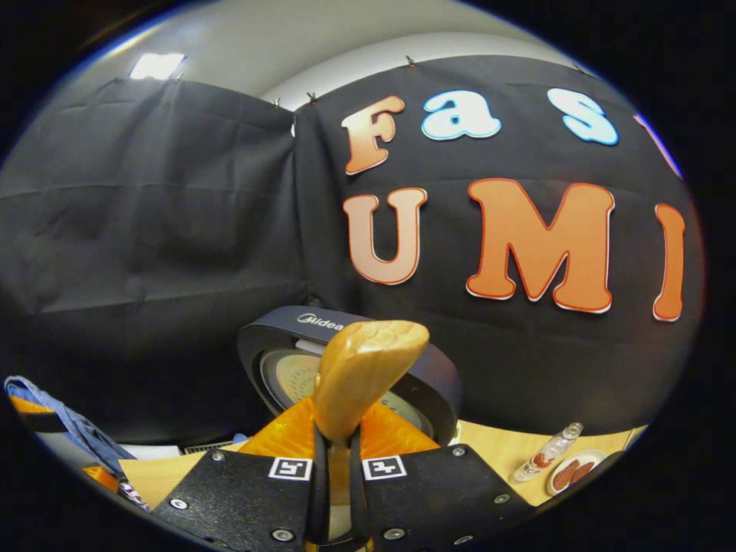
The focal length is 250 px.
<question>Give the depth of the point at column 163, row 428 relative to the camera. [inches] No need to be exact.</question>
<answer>18 inches</answer>
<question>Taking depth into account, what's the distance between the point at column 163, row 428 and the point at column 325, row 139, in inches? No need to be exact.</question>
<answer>55 inches</answer>
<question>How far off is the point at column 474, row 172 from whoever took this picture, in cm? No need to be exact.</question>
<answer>54 centimeters</answer>
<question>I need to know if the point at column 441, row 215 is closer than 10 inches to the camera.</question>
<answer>nope</answer>
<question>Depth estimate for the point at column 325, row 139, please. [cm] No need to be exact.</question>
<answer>86 centimeters</answer>
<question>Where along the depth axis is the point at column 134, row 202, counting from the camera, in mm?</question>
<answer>442 millimeters</answer>
